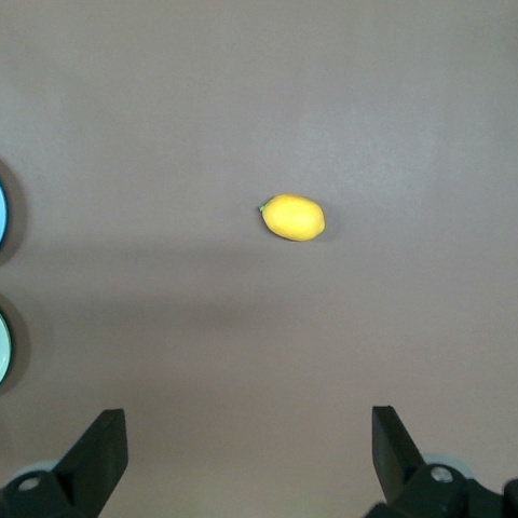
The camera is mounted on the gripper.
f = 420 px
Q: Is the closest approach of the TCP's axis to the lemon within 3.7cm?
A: Nope.
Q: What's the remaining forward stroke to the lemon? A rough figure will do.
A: 41cm.
